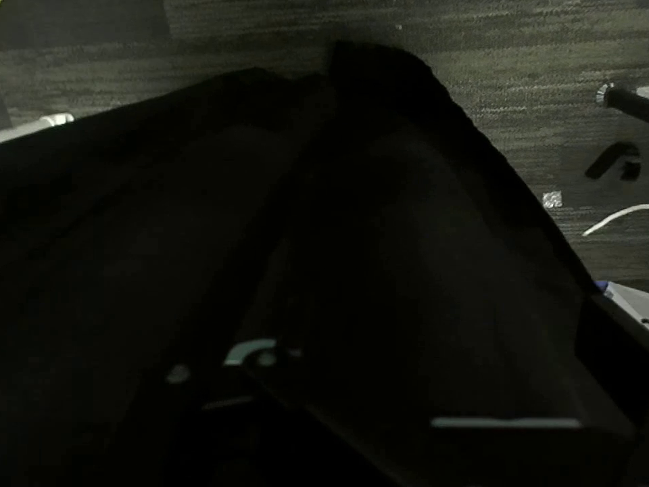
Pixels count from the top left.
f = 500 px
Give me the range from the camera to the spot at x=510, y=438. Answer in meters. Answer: 0.089 m, roughly.
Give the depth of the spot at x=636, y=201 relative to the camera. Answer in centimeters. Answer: I'd estimate 136.5 cm.
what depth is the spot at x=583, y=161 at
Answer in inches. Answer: Maybe 52.4 in.
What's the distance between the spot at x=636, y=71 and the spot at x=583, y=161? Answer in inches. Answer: 10.0 in
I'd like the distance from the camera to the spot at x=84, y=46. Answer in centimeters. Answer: It's roughly 135.7 cm from the lens.
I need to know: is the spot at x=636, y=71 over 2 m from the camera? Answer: No
